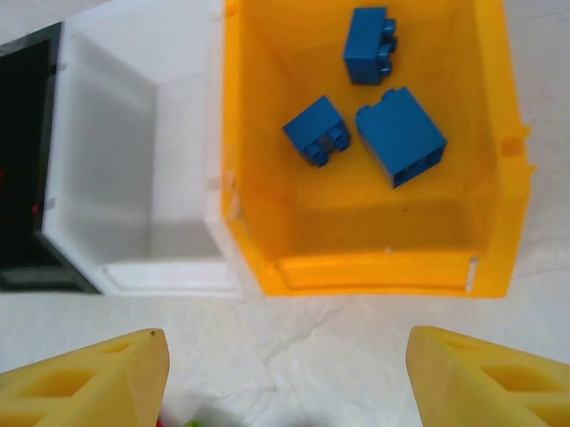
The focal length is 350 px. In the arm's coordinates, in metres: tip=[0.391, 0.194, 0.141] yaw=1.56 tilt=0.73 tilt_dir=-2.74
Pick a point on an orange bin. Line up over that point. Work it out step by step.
Orange bin: pixel (374, 274)
Going straight down, the gripper lands at: (358, 311)
Gap right in the image ≈ 0.015 m
Gap up in the image ≈ 0.020 m
Image right, in the arm's axes = (cos(yaw), sin(yaw)) = (cos(1.56), sin(1.56)) = (0.011, 1.000)
Image up, in the arm's axes = (-sin(yaw), cos(yaw)) = (-1.000, 0.011)
Move = gap right × image right + gap up × image up = 0.015 × (0.011, 1.000) + 0.020 × (-1.000, 0.011) = (-0.020, 0.015) m
Goal = tip + move = (0.391, 0.194) + (-0.020, 0.015) = (0.371, 0.209) m
Length of the move = √((-0.020)² + 0.015²) = 0.025 m
Lined up to begin with (within 0.02 m)? 0.025 ≥ 0.02, so no
